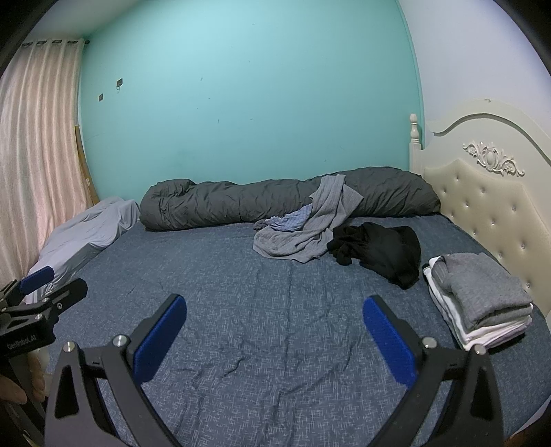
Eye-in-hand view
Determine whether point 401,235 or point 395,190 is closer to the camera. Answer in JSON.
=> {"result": "point 401,235"}
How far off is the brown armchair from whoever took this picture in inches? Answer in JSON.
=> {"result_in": null}
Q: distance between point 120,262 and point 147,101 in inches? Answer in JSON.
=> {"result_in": 44.6}
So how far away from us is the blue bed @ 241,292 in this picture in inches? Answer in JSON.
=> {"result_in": 25.5}
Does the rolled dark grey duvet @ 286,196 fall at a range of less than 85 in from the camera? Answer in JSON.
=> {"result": true}
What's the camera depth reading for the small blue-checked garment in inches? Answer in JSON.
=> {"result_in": 39.2}
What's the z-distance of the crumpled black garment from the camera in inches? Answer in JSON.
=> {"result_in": 25.3}
